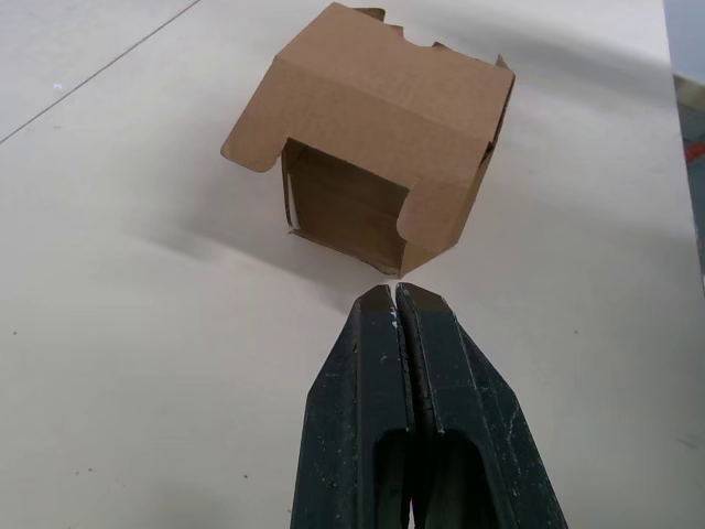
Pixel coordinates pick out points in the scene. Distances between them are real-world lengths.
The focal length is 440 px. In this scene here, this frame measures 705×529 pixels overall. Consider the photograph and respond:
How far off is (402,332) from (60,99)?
0.903 feet

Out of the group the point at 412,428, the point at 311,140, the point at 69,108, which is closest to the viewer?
the point at 412,428

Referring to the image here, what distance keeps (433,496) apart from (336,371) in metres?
0.023

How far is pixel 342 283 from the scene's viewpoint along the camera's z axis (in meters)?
0.198

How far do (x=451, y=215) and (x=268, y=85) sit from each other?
9.3 cm

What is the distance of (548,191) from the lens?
0.832 feet

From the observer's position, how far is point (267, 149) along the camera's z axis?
0.175 metres

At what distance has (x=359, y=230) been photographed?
21.7 cm

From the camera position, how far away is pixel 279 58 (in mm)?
184

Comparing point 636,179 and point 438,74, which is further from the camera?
point 636,179

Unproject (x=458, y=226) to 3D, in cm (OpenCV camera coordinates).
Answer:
(4.4, -1.5, 18.1)

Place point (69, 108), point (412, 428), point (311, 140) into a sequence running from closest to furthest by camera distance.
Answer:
point (412, 428)
point (311, 140)
point (69, 108)

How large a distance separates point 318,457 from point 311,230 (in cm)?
16.3

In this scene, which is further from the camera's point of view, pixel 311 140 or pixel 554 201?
pixel 554 201

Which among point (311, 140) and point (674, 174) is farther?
point (674, 174)

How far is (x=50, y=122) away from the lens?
0.238m

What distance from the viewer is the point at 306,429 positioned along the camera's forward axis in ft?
0.197

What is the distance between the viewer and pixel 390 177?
0.172m

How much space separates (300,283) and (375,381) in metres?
0.134

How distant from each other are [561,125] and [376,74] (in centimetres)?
17.7

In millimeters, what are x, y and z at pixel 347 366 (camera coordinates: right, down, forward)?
(-1, 16, 68)

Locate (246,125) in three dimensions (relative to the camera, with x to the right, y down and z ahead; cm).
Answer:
(-4.3, -5.6, 17.6)

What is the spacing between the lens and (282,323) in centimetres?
18.2
